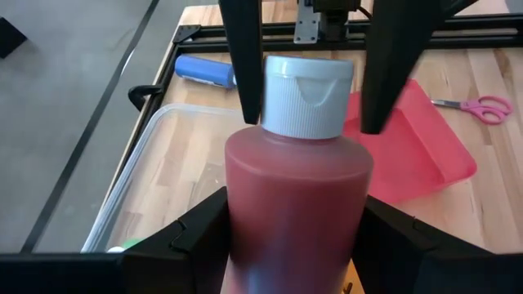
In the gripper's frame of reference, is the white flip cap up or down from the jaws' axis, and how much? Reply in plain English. Around 1.8 inches up, I think.
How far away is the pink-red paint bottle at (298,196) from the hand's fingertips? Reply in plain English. 1.6 inches in a straight line.
